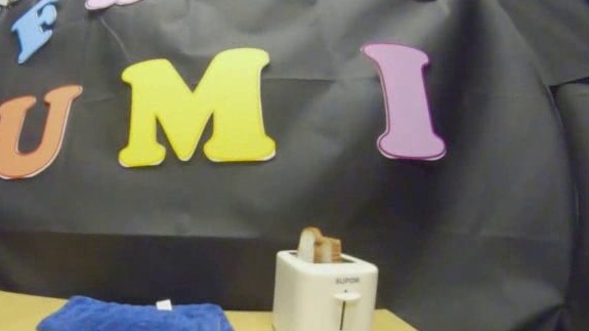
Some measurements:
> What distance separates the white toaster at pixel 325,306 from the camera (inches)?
About 15.6 inches
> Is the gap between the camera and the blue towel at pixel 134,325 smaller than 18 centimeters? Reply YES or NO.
NO
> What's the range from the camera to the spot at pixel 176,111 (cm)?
About 70.5 centimeters
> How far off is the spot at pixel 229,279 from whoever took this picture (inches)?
About 24.3 inches
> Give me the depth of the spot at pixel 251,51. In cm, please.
About 74.3 centimeters
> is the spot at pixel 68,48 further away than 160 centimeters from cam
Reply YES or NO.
NO
